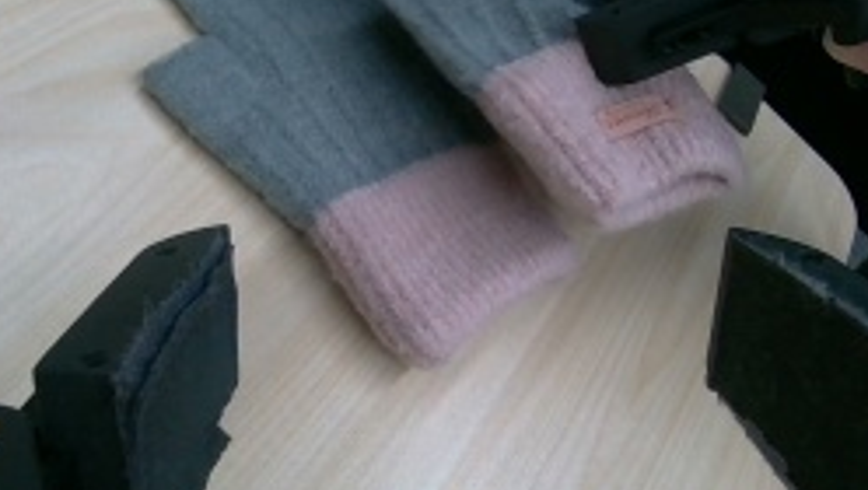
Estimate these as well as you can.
> Suppose the image is rotated 180 degrees. Which of the glove at pixel (302,89) or the pink knit at pixel (442,243) would end up nearer the top edge?
The pink knit.
> To widen the gap between the pink knit at pixel (442,243) and the glove at pixel (302,89) by moving only the glove at pixel (302,89), should it be shoved right or left in the image?
Left.
> Looking at this photo, which side of the pink knit at pixel (442,243) holds the glove at pixel (302,89), left or right?
Left.
> If this image loads line by line from the bottom up, which of the pink knit at pixel (442,243) or the glove at pixel (302,89) appears on screen first?
The pink knit.
